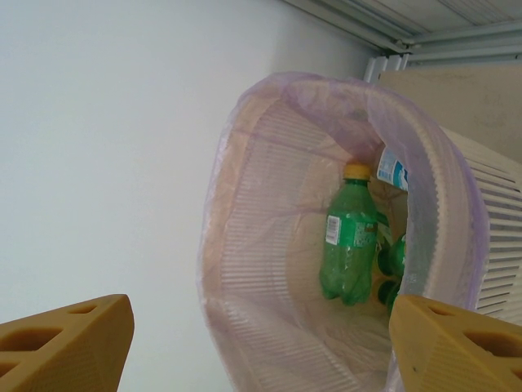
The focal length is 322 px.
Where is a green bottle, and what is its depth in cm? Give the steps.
Pixel: (349, 245)
Edges: (343, 302), (358, 163)
Apparent size = sqrt((358 - 343)^2 + (302 - 163)^2) = 140 px
Real size ≈ 16.1 cm
Distance = focal length * real size / apparent size = 322 * 16.1 / 140 = 37.0 cm
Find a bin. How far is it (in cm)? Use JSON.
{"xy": [270, 270], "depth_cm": 38.0}
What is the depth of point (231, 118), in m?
0.316
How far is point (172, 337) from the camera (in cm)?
64.0
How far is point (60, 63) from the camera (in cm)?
42.9
